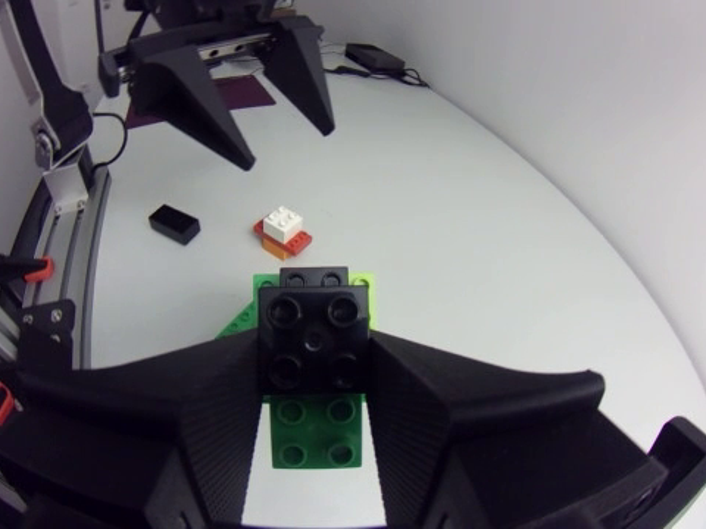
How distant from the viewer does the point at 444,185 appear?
0.56m

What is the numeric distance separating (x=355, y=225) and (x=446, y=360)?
38.6 centimetres

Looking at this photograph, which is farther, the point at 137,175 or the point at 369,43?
the point at 369,43

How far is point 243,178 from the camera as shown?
477 millimetres

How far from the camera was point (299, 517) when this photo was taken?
8.22 inches

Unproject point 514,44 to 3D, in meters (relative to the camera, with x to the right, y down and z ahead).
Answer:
(0.419, -0.534, 0.631)

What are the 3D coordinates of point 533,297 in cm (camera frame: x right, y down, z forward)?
(24.9, 4.8, 41.3)

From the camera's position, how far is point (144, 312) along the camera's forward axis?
30.1 centimetres

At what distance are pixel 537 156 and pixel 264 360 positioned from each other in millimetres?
827

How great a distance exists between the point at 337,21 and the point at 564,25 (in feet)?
3.98

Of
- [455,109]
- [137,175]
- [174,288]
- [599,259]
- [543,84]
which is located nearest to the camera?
[174,288]

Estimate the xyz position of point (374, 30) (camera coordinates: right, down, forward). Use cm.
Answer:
(11.1, -94.8, 112.0)

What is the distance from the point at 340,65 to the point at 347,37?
49.1cm

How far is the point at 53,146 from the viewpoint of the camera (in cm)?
25.9

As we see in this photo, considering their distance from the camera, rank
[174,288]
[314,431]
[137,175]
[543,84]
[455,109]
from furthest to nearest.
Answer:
[455,109] → [543,84] → [137,175] → [174,288] → [314,431]

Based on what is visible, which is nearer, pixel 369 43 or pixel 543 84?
pixel 543 84

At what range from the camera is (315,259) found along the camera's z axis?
393 millimetres

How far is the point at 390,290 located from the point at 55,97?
468 mm

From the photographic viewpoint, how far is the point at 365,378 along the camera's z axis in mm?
91

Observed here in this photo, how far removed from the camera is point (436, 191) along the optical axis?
21.15 inches

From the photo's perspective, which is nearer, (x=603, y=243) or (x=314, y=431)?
(x=314, y=431)

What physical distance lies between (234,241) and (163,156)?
25.9 centimetres

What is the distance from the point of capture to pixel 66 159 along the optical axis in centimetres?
30.2
